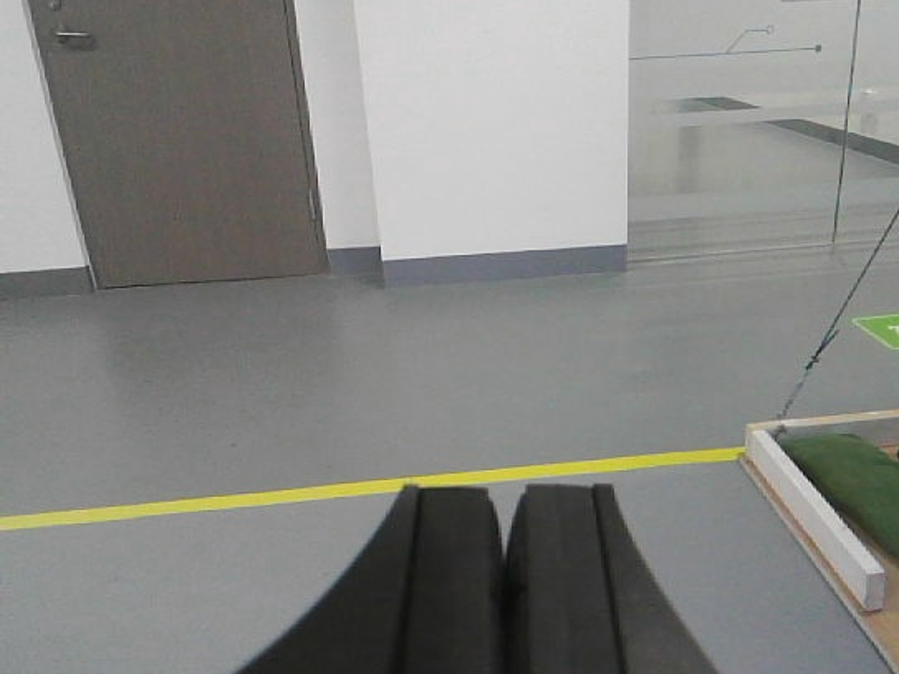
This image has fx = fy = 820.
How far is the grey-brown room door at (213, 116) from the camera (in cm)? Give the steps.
Actual size ≈ 89.5 cm
Edge pixels: (60, 137), (304, 105)
Size in pixels = √((304 − 60)² + (137 − 105)²) = 246 px
Depth = focal length × actual size ÷ size in pixels = 820 × 89.5 ÷ 246 = 298.3 cm
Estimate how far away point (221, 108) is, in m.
3.07
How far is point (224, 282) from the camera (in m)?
3.30
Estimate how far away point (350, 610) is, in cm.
9.6
